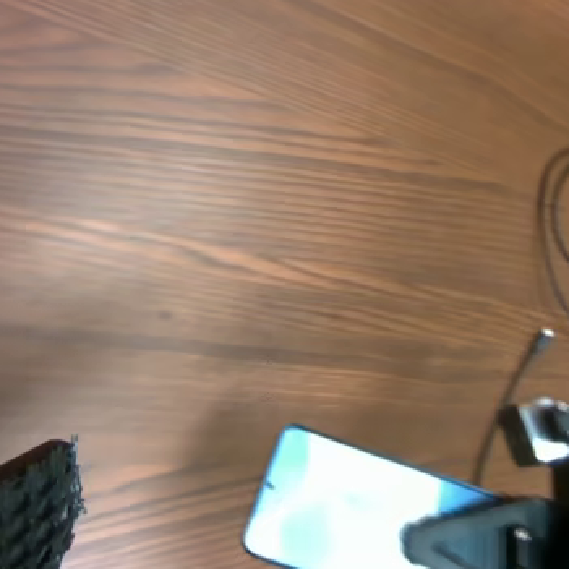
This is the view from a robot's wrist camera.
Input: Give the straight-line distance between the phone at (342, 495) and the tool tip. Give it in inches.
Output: 9
